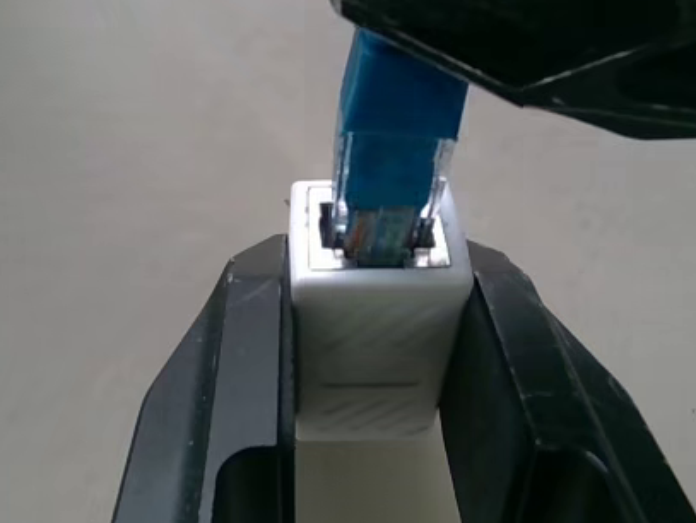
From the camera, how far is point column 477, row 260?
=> approx. 8 centimeters
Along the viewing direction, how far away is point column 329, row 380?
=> approx. 9 centimeters
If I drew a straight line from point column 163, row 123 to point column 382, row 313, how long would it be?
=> approx. 6 centimeters
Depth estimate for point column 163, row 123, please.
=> approx. 12 centimeters
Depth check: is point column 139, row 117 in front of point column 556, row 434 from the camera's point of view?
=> no
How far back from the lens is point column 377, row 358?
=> approx. 8 centimeters
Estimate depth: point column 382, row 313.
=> approx. 8 centimeters
